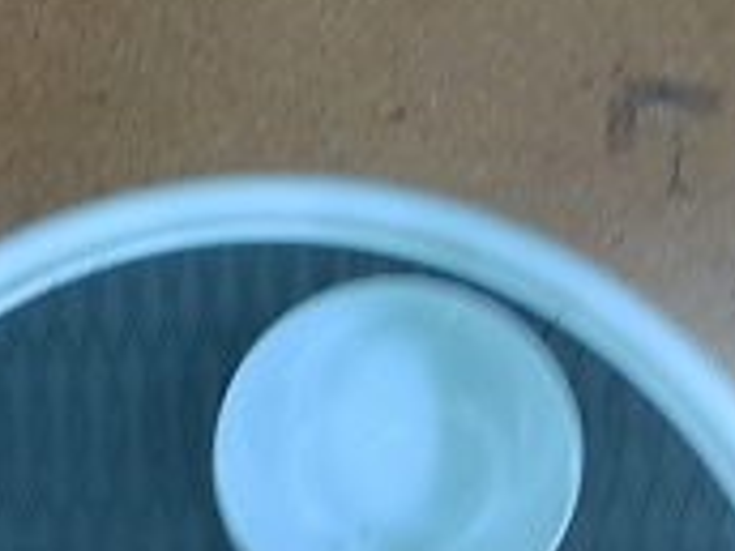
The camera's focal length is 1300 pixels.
Based on this photo, what's the distance between the spot at pixel column 596, row 442 and the spot at pixel column 724, row 360?
(A) 0.28 metres (B) 0.20 metres
B

Of the spot at pixel column 318, row 232 and the spot at pixel column 224, row 497, which sits deeper in the scene?
(A) the spot at pixel column 224, row 497 (B) the spot at pixel column 318, row 232
B

How far away does the spot at pixel column 596, row 442 sit from the point where this was shot?
(A) 0.56 metres (B) 0.34 metres (C) 0.94 metres
B

Give me the depth of the spot at pixel column 480, row 536.
(A) 0.97 metres (B) 0.66 metres (C) 0.45 metres (D) 0.31 metres
D

Which is nearest the camera out of the spot at pixel column 117, row 19 and the spot at pixel column 271, row 343?
(A) the spot at pixel column 117, row 19 (B) the spot at pixel column 271, row 343
B

What's the z-distance of the spot at pixel column 724, row 360 from the camera?
(A) 0.51 metres (B) 0.27 metres (C) 0.14 metres
A

